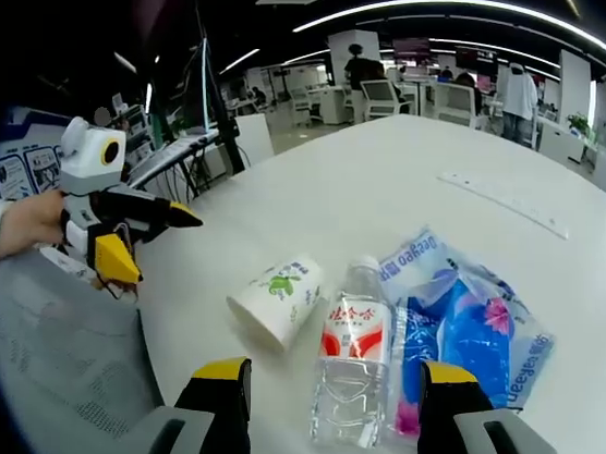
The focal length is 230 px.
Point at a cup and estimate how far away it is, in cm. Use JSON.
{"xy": [276, 302], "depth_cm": 18.1}
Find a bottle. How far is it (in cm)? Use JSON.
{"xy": [354, 351], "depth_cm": 14.5}
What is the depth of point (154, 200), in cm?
19.3
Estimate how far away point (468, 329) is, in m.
0.16
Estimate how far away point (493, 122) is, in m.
1.97
